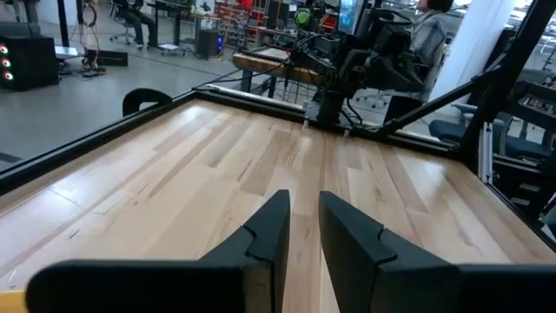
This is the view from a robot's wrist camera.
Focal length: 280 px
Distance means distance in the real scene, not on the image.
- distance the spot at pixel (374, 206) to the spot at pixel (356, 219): 14.5 in
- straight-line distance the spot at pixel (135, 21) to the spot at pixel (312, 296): 181.4 in
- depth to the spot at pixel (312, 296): 10.4 in
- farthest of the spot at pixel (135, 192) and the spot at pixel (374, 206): The spot at pixel (374, 206)
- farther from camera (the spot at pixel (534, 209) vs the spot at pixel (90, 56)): The spot at pixel (90, 56)
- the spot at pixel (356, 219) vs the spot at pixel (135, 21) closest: The spot at pixel (356, 219)
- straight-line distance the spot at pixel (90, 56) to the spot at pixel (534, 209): 162.0 in
